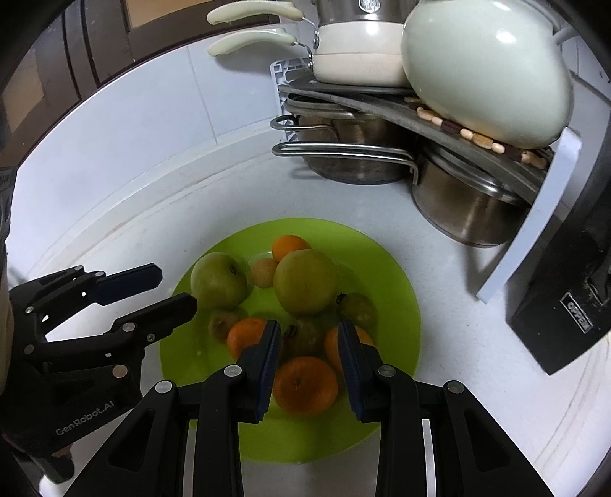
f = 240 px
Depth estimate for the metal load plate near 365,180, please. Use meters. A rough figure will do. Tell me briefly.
This photo doesn't show any metal load plate.
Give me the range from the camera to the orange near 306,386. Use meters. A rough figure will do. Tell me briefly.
0.12 metres.
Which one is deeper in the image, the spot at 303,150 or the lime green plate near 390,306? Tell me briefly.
The spot at 303,150, it's more distant.
